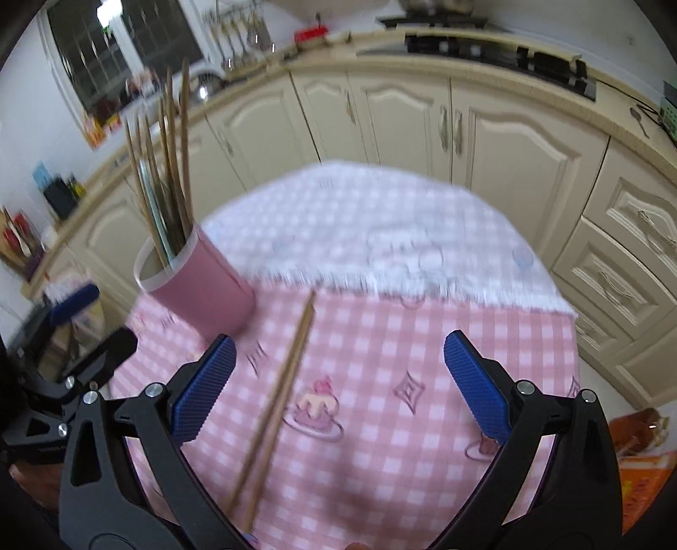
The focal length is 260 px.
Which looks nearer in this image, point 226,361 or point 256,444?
point 226,361

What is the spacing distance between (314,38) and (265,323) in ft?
5.513

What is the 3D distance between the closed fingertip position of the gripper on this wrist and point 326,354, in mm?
104

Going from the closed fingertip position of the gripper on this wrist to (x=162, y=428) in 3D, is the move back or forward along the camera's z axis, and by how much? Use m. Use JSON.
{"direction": "back", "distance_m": 0.083}

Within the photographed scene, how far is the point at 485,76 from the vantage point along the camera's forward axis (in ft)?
1.321

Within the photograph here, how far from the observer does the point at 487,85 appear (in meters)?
0.420

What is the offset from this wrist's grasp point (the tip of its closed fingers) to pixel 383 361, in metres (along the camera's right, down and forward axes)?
(0.034, 0.048, 0.076)

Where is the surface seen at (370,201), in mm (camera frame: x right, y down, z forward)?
(36, -74, 323)

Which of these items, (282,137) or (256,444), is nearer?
(256,444)

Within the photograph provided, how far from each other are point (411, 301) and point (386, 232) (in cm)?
8.7

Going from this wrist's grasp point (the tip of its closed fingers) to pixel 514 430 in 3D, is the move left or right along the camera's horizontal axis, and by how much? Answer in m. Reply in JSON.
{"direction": "right", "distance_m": 0.046}

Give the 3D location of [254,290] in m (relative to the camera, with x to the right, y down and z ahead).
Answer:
(-0.098, 0.034, 0.286)

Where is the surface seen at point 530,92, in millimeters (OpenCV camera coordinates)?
(388, -344, 344)

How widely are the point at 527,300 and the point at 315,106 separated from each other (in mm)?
1142

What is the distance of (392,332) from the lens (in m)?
0.219

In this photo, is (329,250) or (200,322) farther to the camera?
(329,250)

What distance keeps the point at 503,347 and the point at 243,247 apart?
0.320 meters

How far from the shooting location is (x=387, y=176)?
34.6 centimetres

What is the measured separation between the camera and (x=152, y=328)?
28.7cm

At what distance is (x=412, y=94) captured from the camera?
2.023ft

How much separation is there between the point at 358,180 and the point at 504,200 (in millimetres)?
504

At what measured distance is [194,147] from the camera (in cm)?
90.5

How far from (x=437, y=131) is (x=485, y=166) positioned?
6.80 inches

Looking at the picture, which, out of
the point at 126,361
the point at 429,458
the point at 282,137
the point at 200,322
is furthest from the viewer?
the point at 282,137

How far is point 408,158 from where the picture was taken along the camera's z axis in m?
0.834

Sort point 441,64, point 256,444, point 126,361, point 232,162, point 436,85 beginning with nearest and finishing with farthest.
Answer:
point 256,444 < point 126,361 < point 441,64 < point 436,85 < point 232,162

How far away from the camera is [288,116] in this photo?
110.7cm
